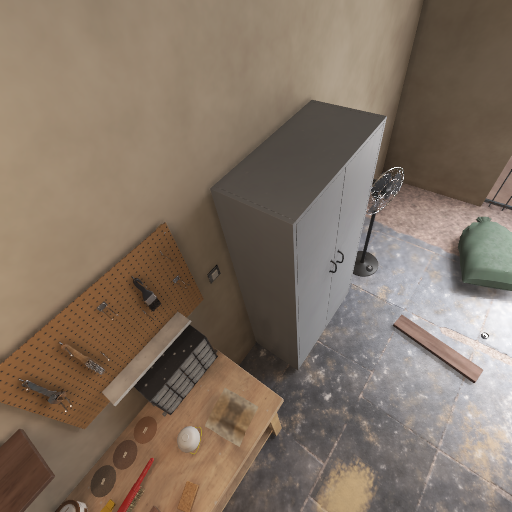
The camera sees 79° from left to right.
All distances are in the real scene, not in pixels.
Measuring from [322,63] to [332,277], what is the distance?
4.316ft

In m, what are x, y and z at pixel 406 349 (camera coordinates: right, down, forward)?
(1.277, 0.793, 2.639)

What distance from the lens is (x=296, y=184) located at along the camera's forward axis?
1.372 metres

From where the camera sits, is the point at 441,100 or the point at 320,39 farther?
the point at 441,100

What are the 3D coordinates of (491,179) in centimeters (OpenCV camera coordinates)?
(244.6, -79.5, 323.0)

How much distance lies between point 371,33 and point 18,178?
2286 millimetres

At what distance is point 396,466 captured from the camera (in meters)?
2.161

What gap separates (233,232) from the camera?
1588 mm

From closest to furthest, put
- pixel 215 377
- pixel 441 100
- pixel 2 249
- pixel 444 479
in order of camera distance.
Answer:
1. pixel 2 249
2. pixel 215 377
3. pixel 444 479
4. pixel 441 100

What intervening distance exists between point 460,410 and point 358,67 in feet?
8.500

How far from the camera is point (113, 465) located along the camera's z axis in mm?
1599

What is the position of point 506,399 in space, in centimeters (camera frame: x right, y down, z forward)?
(187.5, 107.4, 232.8)

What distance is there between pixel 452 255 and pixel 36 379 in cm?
347.6

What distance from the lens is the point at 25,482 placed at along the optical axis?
102.8 cm

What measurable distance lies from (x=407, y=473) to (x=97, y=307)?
2297 millimetres

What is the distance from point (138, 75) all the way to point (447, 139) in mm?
3333

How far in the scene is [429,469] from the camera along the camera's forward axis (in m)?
2.130

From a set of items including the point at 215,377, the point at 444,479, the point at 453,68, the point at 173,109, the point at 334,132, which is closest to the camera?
the point at 173,109

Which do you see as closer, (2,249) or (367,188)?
(2,249)

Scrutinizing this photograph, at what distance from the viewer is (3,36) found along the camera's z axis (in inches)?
26.62

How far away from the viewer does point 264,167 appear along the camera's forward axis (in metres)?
1.474

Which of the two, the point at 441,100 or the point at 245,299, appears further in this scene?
the point at 441,100

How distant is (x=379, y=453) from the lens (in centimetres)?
221.8
